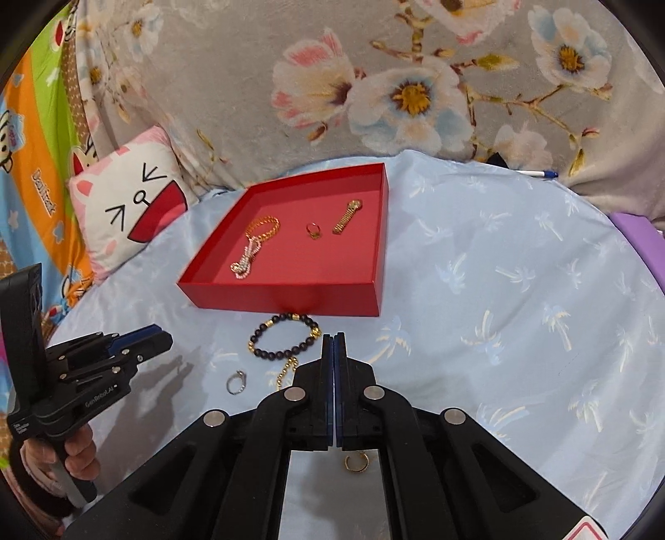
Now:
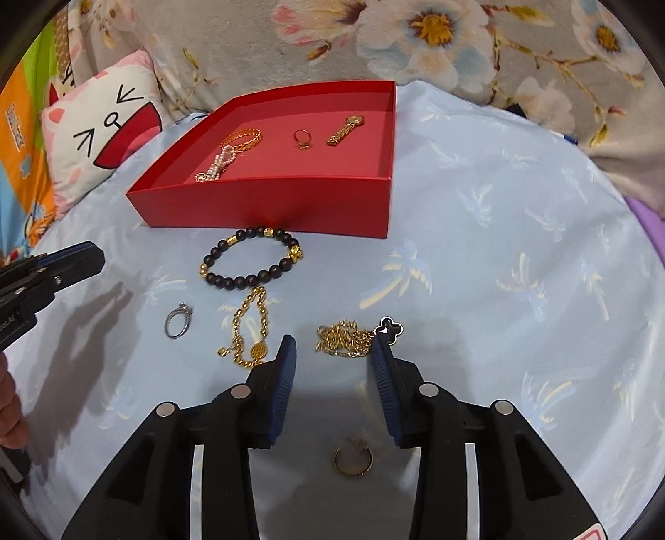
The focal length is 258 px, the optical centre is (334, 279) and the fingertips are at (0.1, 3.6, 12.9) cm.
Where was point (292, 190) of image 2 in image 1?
[309, 292]
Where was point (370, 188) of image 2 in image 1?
[363, 287]
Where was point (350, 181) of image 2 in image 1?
[347, 285]
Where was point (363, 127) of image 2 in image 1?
[362, 210]
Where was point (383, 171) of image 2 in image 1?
[375, 267]
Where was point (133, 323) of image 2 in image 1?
[199, 388]
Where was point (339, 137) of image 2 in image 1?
[342, 225]
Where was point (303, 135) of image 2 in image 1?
[313, 227]
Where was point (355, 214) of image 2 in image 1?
[354, 303]
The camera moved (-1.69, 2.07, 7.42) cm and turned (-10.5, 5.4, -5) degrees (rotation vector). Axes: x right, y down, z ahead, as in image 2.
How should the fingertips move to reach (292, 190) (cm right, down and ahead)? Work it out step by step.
Match in image 1: (309, 292)
Lens distortion: too large to triangulate
Depth by eye ≈ 14.9 cm
Right of the camera ≈ -2.5 cm
Down from the camera ≈ -5.4 cm
From the fingertips = (right, down, depth) - fingertips = (-2.5, -5.4, 14.9) - (0.1, 3.6, 12.9) = (-2.6, -9.0, 2.0) cm
Between the fingers? no
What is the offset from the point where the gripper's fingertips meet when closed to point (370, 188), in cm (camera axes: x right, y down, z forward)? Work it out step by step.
Match in image 1: (363, 287)
Lens distortion: too large to triangulate
Depth by eye ≈ 13.7 cm
Right of the camera ≈ 2.0 cm
Down from the camera ≈ -5.1 cm
From the fingertips = (right, down, depth) - fingertips = (2.0, -5.1, 13.7) - (0.1, 3.6, 12.9) = (1.9, -8.7, 0.8) cm
Between the fingers? no
